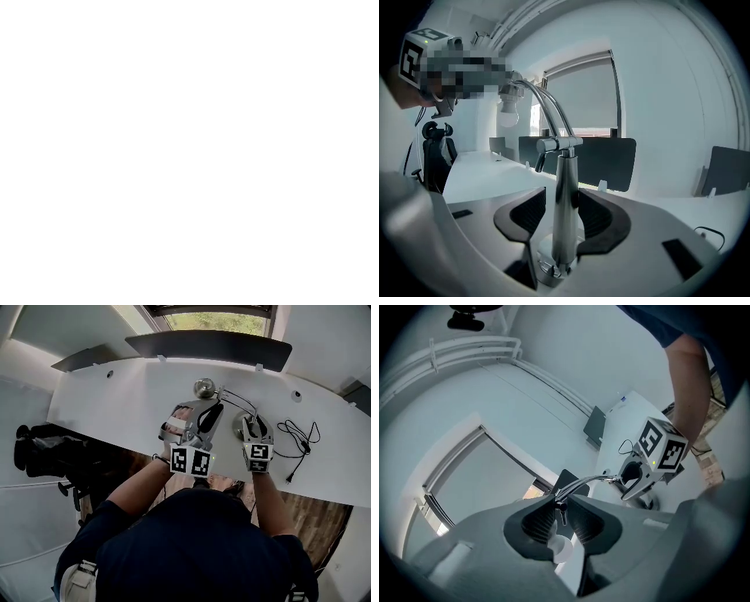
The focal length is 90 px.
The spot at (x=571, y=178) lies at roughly 8.9 cm from the camera.
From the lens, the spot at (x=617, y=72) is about 48.7 cm away.
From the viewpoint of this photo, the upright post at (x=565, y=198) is 8.9 cm away.
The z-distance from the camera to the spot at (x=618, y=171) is 34.0 cm.
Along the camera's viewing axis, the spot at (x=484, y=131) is 141.7 cm out.
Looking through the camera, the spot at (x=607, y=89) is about 57.5 cm away.
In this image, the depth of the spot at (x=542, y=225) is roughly 21.3 cm.
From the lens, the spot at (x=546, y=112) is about 9.2 cm away.
